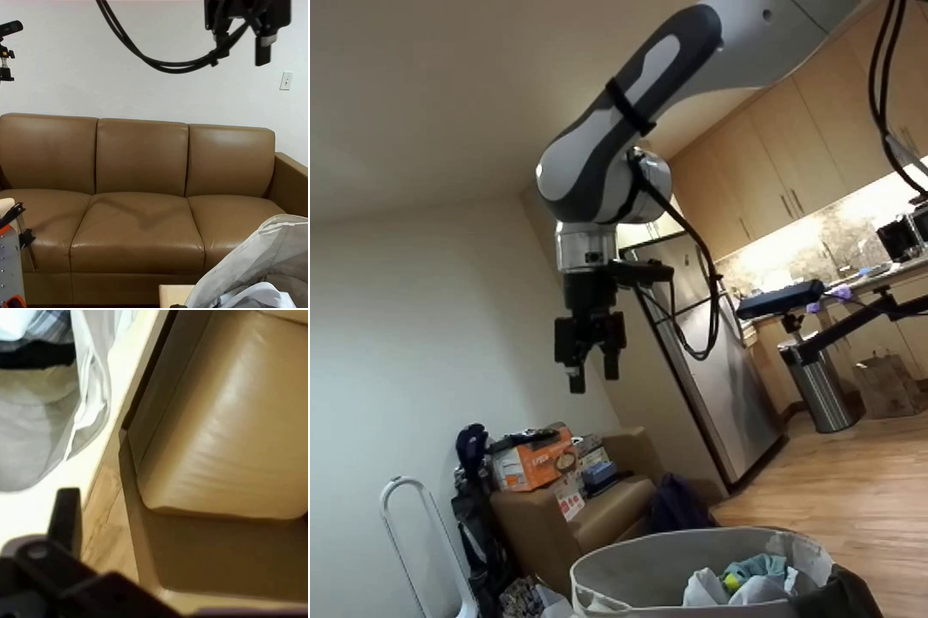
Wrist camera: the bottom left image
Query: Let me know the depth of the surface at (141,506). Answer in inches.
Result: ~50.3 in.
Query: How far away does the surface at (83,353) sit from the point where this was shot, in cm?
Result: ~50.9 cm.
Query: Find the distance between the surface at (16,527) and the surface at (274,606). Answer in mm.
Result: ~665 mm.
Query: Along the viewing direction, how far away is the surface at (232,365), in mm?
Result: ~1030 mm.
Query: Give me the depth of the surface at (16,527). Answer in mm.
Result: ~1215 mm.
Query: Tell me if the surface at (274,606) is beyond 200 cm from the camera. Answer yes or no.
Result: No.
